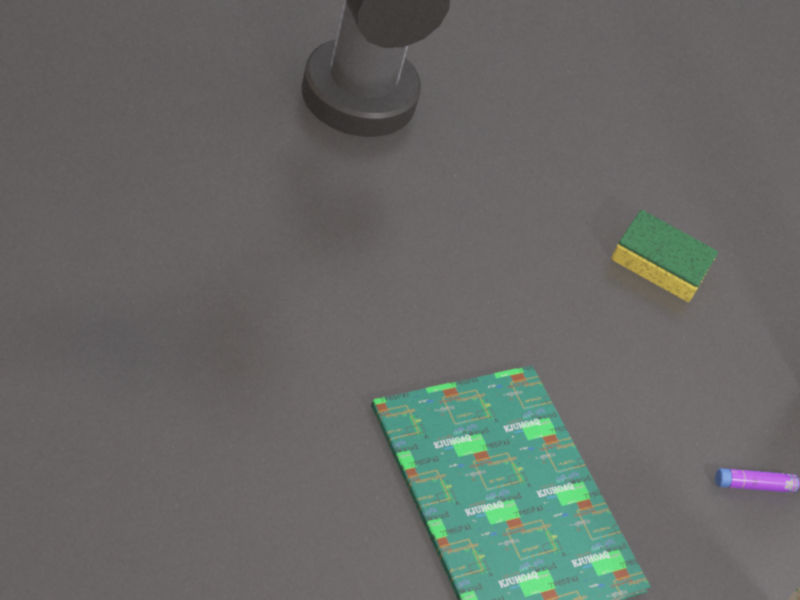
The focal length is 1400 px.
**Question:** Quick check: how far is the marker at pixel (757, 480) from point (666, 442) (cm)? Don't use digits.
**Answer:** Nine centimetres.

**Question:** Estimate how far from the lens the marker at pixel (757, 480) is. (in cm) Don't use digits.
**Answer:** One hundred twenty-nine centimetres.

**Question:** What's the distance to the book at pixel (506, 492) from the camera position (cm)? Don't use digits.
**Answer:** One hundred twenty-three centimetres.

